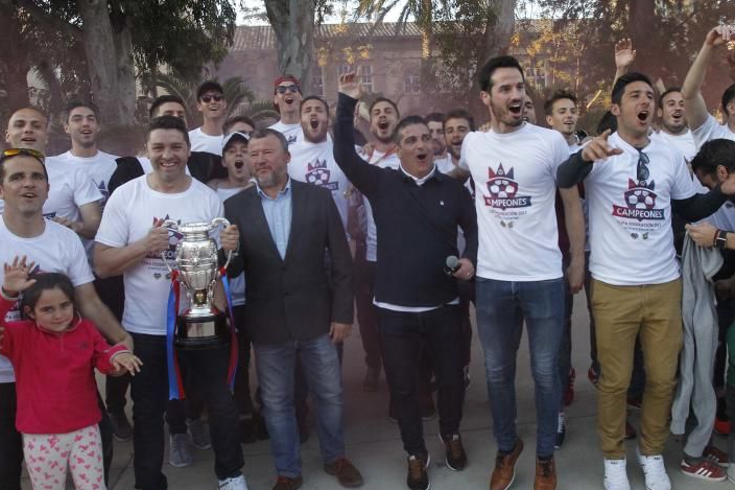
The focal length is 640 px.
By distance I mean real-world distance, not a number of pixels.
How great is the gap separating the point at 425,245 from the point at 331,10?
14.0 meters

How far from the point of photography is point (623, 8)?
19802 millimetres

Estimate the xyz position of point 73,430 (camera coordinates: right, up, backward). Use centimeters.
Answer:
(-134, -85, -308)

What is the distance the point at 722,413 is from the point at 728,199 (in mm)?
1622

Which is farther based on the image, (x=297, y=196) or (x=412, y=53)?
(x=412, y=53)

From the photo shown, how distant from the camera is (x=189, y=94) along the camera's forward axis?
20.4 metres

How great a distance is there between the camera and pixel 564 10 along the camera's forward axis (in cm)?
2089

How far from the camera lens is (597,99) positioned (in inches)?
847

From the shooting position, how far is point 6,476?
126 inches

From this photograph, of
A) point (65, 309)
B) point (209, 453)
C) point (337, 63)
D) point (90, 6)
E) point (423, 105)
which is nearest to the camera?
point (65, 309)

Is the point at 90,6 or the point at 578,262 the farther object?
the point at 90,6

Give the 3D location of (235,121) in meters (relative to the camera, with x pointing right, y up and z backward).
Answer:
(-1.06, 0.99, -5.21)

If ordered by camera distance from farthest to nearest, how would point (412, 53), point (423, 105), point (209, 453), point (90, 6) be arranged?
point (412, 53)
point (423, 105)
point (90, 6)
point (209, 453)

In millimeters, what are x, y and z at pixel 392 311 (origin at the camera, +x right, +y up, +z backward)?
(144, -381, -3711)

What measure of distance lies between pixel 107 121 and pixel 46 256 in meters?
10.6

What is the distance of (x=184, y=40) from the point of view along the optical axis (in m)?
14.8

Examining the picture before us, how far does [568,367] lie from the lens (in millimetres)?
4451

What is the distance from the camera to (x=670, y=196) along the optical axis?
11.5ft

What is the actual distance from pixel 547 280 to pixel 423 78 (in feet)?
64.2

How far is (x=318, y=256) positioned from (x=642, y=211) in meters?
1.81

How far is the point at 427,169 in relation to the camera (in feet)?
12.3

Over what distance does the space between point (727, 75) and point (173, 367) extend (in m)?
20.6

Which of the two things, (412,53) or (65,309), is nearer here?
(65,309)
